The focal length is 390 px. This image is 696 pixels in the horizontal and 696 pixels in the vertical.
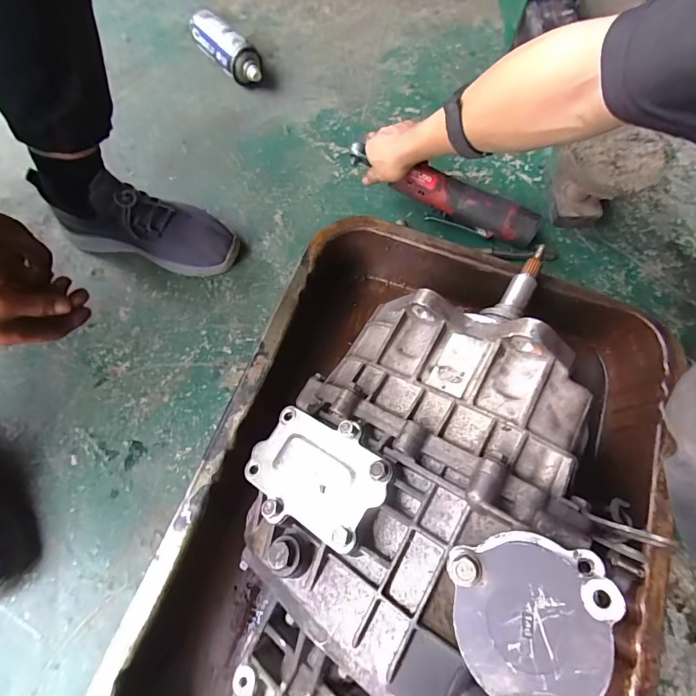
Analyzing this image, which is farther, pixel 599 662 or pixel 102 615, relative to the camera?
pixel 102 615

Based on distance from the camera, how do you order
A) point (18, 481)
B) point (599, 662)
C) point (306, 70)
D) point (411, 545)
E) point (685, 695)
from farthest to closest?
1. point (306, 70)
2. point (18, 481)
3. point (685, 695)
4. point (411, 545)
5. point (599, 662)

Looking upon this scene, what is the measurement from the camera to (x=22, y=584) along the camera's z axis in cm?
45.7

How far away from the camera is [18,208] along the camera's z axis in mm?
646

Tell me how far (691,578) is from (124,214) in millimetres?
811

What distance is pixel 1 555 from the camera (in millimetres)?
436

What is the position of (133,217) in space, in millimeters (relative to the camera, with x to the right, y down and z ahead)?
(-281, -172, 530)

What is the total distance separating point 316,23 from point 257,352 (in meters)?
0.743

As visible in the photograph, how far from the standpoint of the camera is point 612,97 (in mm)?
247

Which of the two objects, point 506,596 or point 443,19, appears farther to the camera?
point 443,19

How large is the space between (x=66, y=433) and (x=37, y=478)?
0.193 ft

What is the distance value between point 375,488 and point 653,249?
58.2 centimetres

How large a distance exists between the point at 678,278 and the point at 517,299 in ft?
1.135

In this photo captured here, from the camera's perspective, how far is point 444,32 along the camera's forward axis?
0.766 metres

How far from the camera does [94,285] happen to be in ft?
1.929

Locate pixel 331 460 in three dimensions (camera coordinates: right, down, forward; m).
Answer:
(-0.012, 0.092, 0.319)

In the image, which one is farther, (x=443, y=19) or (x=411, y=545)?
(x=443, y=19)

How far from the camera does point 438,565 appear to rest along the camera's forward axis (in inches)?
10.78

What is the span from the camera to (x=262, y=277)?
1.910 ft

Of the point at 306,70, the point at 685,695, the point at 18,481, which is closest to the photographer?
the point at 685,695

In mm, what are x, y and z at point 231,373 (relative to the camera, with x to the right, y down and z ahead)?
(-155, 34, 532)

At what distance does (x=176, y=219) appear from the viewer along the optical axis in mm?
554

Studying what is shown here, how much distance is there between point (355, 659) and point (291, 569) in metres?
0.074
